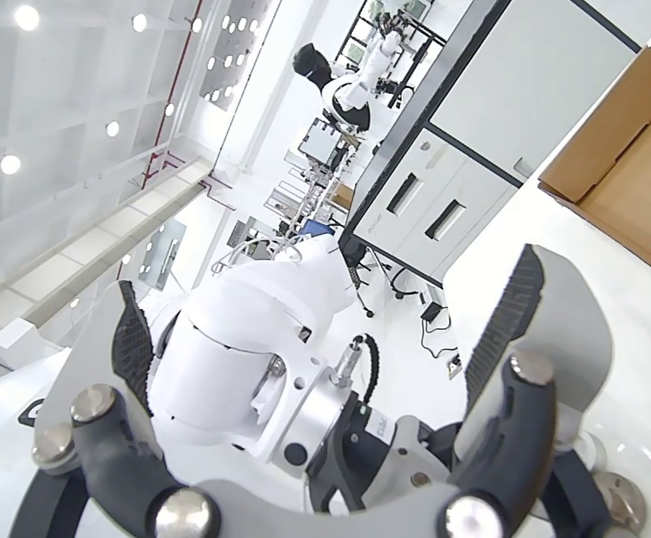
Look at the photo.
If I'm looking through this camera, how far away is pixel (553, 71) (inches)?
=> 31.6
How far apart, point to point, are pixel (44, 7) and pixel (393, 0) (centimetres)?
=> 421.0
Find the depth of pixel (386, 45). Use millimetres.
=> 1674
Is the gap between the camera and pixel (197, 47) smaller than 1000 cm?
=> Yes
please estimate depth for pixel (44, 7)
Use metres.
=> 3.544
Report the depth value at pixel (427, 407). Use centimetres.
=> 194.3
